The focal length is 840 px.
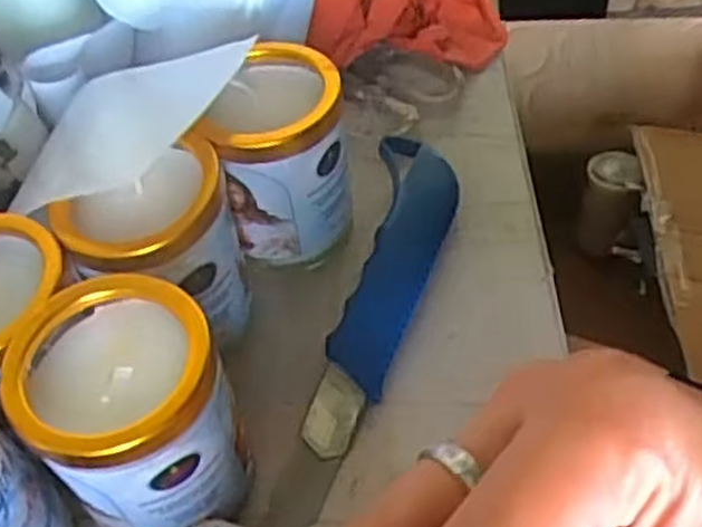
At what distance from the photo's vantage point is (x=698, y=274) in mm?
858

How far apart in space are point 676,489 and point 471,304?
203mm

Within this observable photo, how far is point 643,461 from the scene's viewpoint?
0.140m

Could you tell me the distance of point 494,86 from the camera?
1.413 feet

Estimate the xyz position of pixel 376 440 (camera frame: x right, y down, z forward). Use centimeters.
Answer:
(0.9, 6.4, 30.6)

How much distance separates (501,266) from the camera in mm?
358

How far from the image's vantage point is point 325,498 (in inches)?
11.69

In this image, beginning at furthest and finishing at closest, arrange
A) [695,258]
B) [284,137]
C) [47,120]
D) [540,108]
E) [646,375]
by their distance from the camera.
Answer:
[540,108], [695,258], [47,120], [284,137], [646,375]

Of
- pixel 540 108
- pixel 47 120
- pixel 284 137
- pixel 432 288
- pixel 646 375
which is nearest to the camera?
pixel 646 375

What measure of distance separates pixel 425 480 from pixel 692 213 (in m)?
0.843

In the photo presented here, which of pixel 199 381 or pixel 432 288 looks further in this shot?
pixel 432 288

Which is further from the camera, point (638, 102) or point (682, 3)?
point (682, 3)

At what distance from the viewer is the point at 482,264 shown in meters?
0.359

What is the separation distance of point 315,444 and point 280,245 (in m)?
0.083

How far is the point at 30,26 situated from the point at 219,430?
267 millimetres

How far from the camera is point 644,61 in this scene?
1.022 meters

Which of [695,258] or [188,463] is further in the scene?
[695,258]

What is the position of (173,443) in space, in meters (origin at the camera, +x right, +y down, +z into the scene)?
(-0.051, 0.051, 0.238)

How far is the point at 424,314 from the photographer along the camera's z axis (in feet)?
1.114

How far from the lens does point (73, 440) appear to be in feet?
0.742

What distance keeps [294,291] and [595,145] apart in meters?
0.769

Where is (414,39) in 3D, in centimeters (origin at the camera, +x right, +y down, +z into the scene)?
(3.3, -11.5, 43.1)

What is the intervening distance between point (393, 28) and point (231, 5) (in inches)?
3.51
